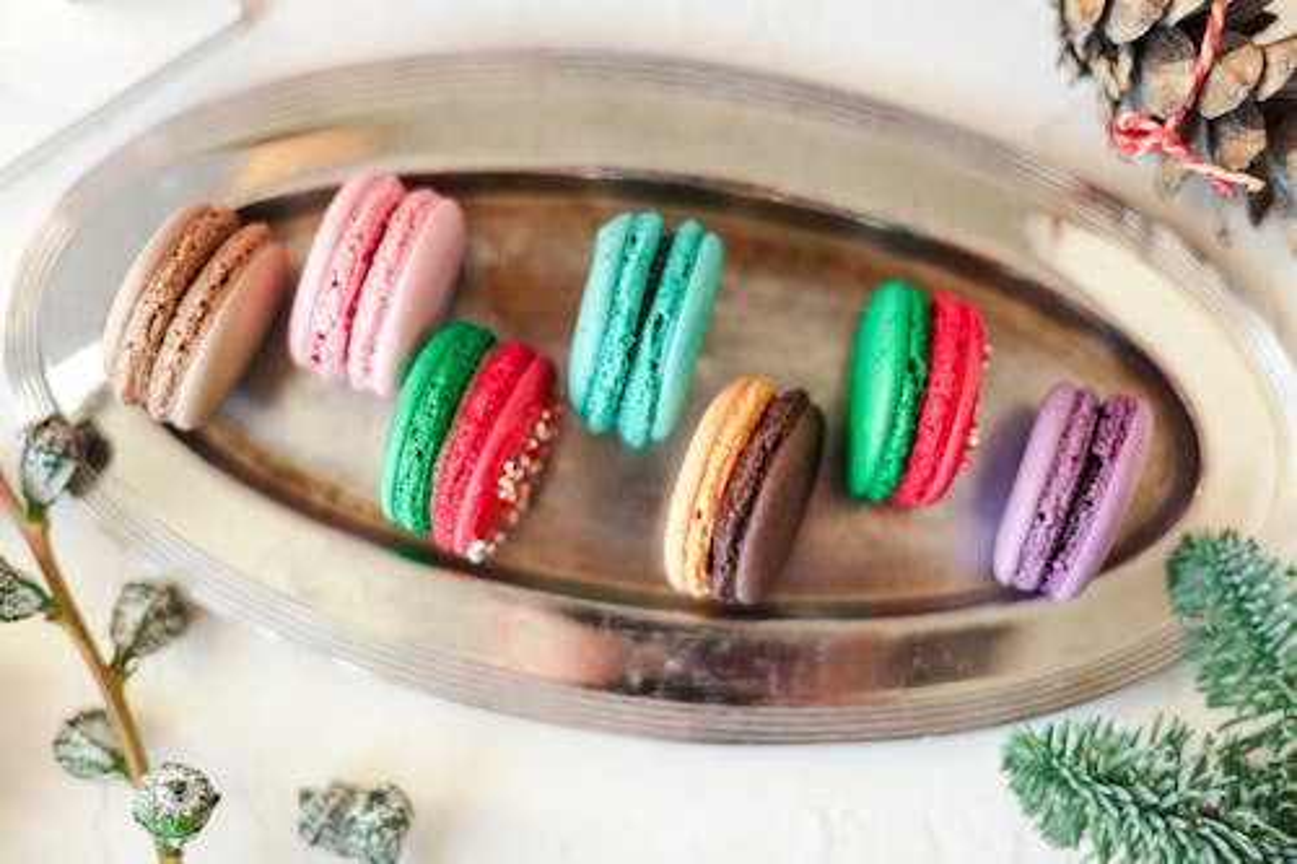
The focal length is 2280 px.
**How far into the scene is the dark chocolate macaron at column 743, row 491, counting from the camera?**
445 mm

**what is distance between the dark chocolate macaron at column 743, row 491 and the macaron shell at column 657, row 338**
34 mm

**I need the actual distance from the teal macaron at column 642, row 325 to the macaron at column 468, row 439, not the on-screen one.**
41 mm

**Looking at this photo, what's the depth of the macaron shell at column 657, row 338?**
443 mm

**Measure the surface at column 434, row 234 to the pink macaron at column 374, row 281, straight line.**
16 mm

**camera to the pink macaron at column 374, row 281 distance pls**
448 mm

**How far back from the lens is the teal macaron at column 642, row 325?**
446 mm

